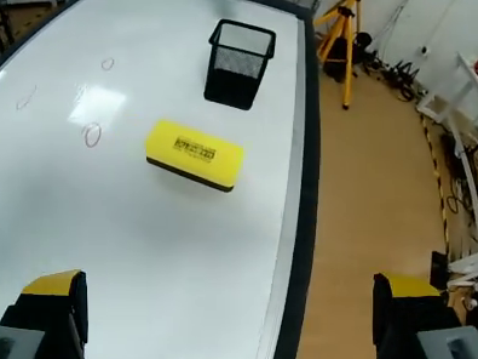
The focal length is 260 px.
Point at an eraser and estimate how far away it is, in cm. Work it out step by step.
Location: (191, 153)
Opposite edges: (146, 137), (238, 170)
Size in pixels = sqrt((238 - 146)^2 + (170 - 137)^2) = 98 px
True size ≈ 11.0 cm
Depth = focal length * true size / size in pixels = 260 * 11.0 / 98 = 29.2 cm
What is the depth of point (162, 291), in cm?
22.1
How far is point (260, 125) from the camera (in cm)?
35.1
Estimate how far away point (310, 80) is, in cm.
43.6
